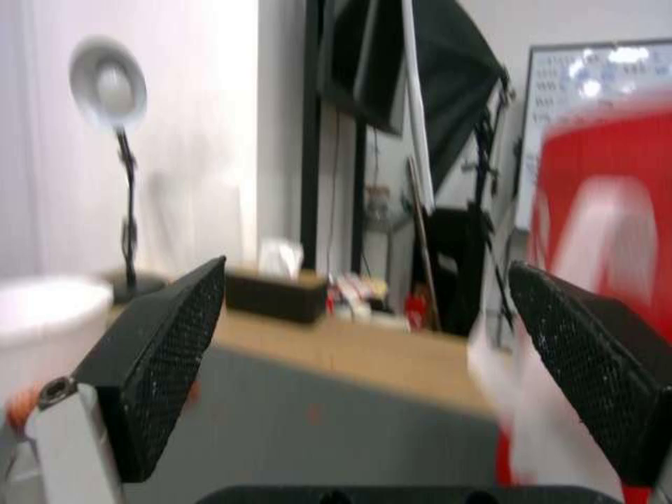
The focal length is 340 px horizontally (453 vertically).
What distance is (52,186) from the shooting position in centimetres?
112.1

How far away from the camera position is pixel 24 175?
1.124m

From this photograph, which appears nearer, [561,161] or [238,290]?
[561,161]

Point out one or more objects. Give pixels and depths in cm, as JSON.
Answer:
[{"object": "bag", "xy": [602, 210], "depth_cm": 16.4}]

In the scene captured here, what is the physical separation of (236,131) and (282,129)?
13.7 cm

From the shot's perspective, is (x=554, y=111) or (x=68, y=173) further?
(x=554, y=111)

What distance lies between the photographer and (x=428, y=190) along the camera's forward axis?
3.904 feet

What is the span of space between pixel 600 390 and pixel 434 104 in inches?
48.67

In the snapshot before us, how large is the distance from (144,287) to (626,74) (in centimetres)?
253.0

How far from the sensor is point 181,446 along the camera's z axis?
1.347 ft

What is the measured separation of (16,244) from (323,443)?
4.143 feet

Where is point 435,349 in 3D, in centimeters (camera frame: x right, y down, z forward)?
(20.0, 14.3, 68.8)

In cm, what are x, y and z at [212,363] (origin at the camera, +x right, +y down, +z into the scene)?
(-21.5, 14.1, 58.8)

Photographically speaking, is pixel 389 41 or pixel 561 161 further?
pixel 389 41

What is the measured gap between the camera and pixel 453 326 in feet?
7.276

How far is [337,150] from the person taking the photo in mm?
1245

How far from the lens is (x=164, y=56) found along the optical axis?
92.4cm

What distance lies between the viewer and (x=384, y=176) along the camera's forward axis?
265.8cm
